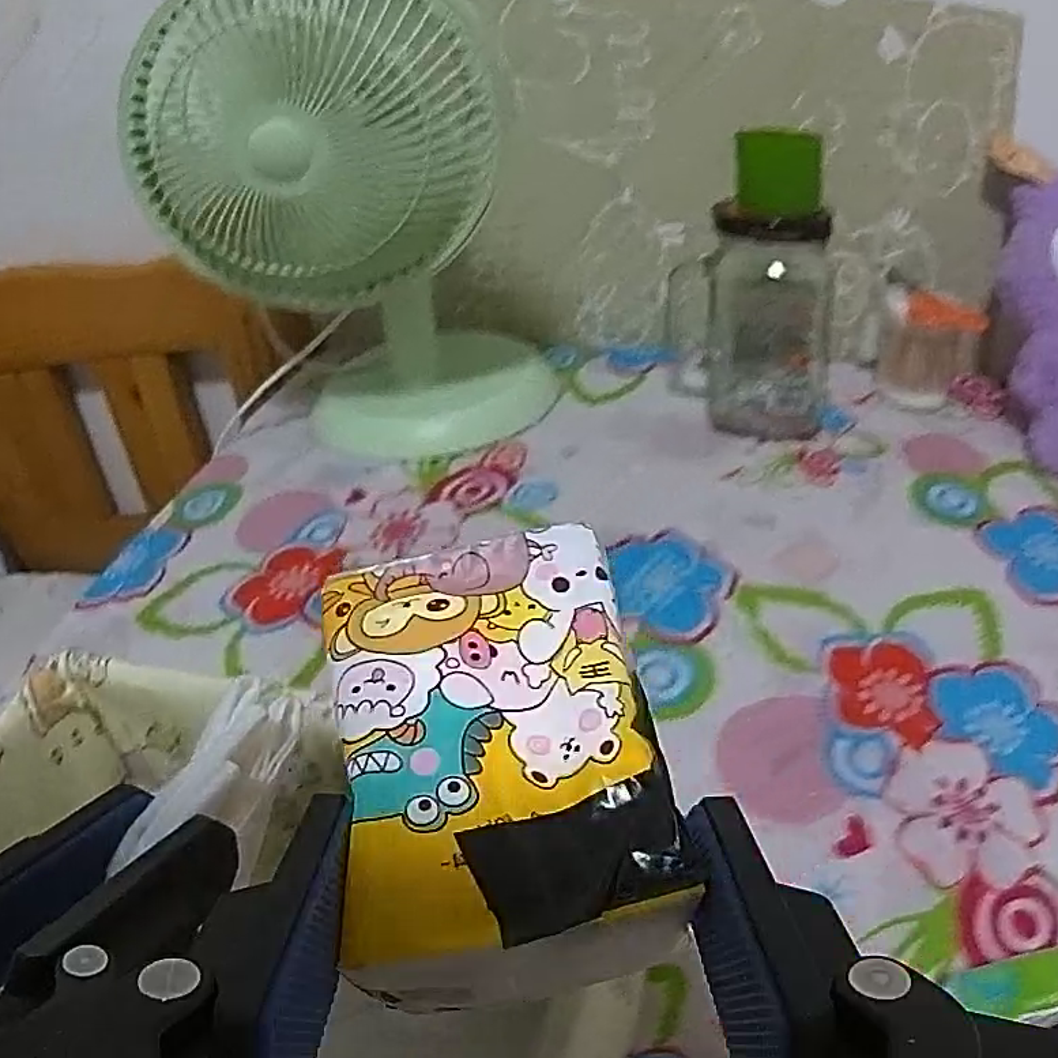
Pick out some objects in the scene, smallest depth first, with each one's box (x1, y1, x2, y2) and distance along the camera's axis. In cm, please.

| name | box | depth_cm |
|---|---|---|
| clear plastic bag | [108, 678, 304, 885] | 16.2 |
| small glass jar | [878, 283, 987, 410] | 48.2 |

